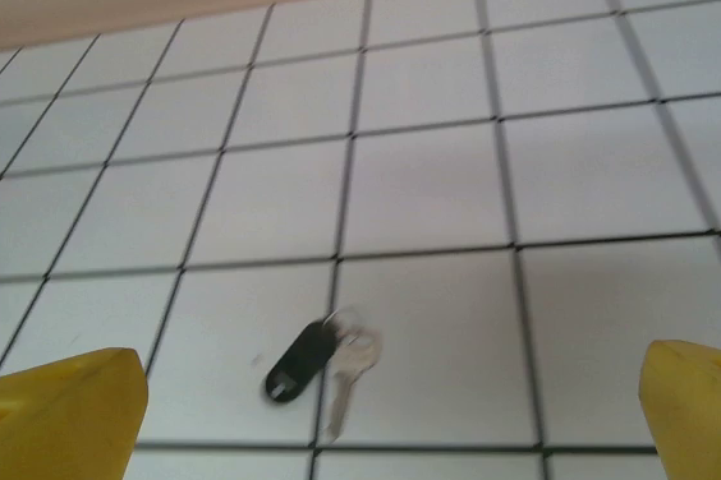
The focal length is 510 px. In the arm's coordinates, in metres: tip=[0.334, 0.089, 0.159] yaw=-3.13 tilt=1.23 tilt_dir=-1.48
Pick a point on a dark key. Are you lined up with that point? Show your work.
Dark key: at (312, 347)
Where the gripper would land if lowered vertically: below the picture
Offset right in the picture ≈ -0.068 m
Offset up in the picture ≈ 0.078 m
Picture right, in the arm's axes = (cos(yaw), sin(yaw)) = (cos(-3.13), sin(-3.13)) = (-1.000, -0.012)
Picture up, in the arm's axes = (-sin(yaw), cos(yaw)) = (0.012, -1.000)
Move = offset right * picture right + offset up * picture up = -0.068 * (-1.000, -0.012) + 0.078 * (0.012, -1.000) = (0.069, -0.077) m
Target = tip + move = (0.334, 0.089) + (0.069, -0.077) = (0.403, 0.012) m
Distance to move = sqrt(0.069^2 + (-0.077)^2) = 0.103 m
Lined up (within 0.02 m)? 0.103 >= 0.02, so no
